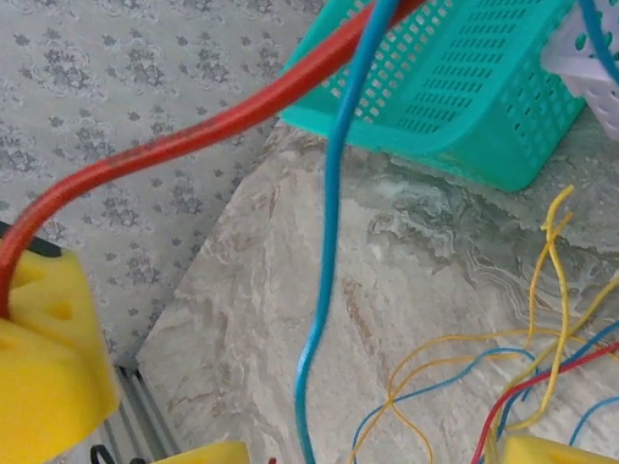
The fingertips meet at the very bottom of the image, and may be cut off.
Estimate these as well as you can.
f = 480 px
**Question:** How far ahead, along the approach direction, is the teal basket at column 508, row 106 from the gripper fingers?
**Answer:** 200 millimeters

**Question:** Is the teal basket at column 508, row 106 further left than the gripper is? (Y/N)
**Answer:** N

